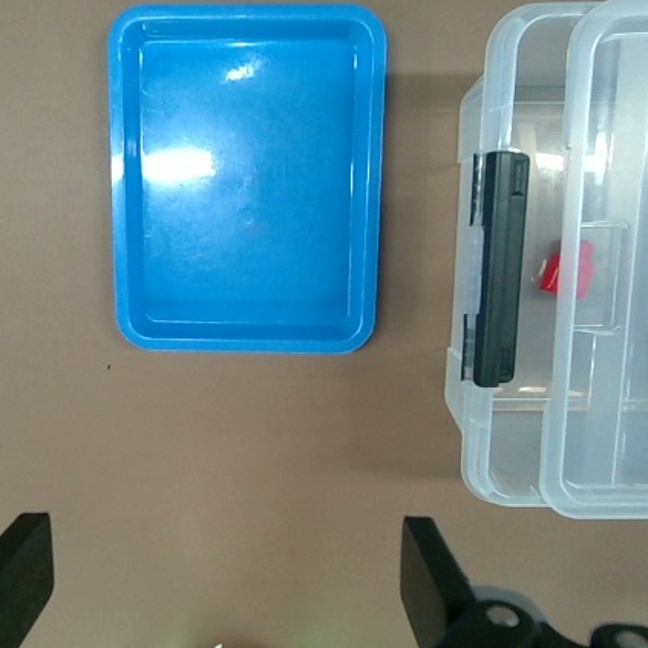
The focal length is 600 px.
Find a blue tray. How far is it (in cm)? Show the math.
Pixel: (247, 109)
Opposite edges: (247, 6), (247, 350)
Span in pixels = 350 - 6 = 344 px
Physical span ≈ 33.0 cm
Depth = focal length * physical span / span in pixels = 600 * 33.0 / 344 = 57.6 cm
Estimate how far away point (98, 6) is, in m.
0.581
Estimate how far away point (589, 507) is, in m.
0.477
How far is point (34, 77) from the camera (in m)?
0.595
